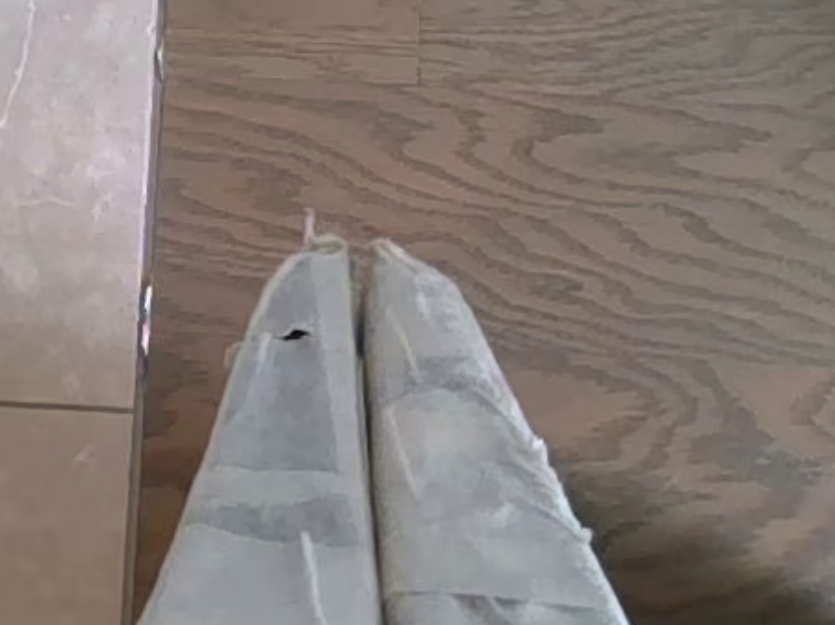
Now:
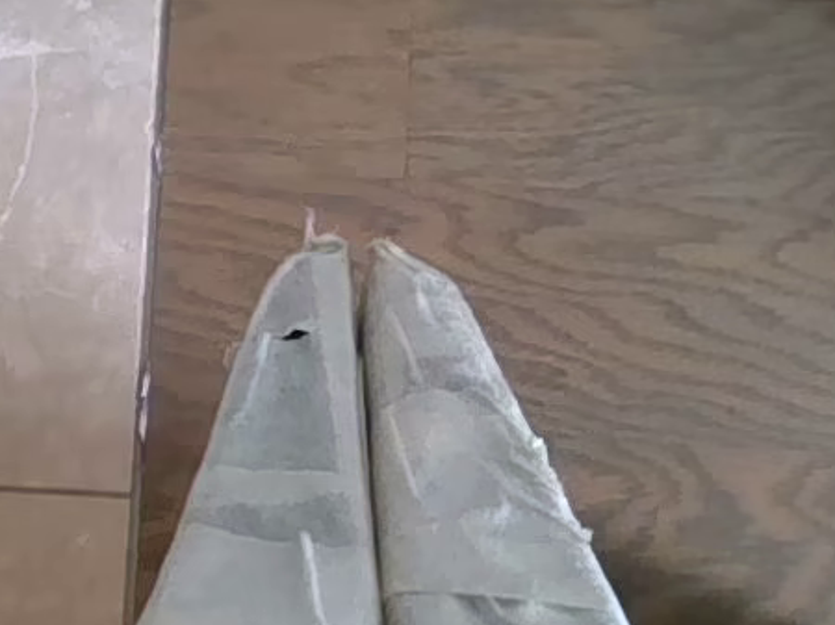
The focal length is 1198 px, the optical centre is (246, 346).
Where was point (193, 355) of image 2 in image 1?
[197, 266]
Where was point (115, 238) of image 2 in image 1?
[117, 145]
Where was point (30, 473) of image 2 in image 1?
[30, 388]
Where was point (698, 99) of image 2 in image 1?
[724, 1]
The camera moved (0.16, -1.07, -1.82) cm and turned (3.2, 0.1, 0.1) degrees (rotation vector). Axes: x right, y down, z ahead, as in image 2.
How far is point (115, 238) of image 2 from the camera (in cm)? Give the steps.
Match in image 1: (117, 145)
Lens distortion: small
Corrected for the turn = (117, 145) rotated by (-3.2, -0.1, -0.1) degrees = (116, 213)
Shift in y = 213 - 238 = -25 px
Pixels from centre = 213 - 346 = -133 px
Depth = (focal length · move down - pixels from centre · move ahead) / shift = (1198 · (-1.07) - (-133) · (-1.82)) / (-25) = (-1281.86 - 242.06) / (-25) = -1523.92 / (-25) = 61.0 cm
